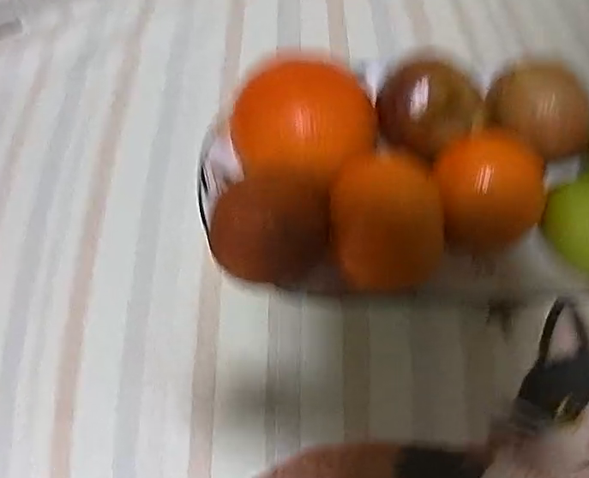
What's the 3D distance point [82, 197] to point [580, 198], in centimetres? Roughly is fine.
It comes to 30 centimetres.

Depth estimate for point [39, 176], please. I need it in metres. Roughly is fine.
0.35 metres or so.

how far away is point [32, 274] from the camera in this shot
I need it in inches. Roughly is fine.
The camera is 12 inches from point [32, 274].

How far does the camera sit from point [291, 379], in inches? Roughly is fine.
Somewhere near 10 inches.

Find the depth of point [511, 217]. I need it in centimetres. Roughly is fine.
Looks like 24 centimetres.

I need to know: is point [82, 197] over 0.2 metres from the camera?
yep

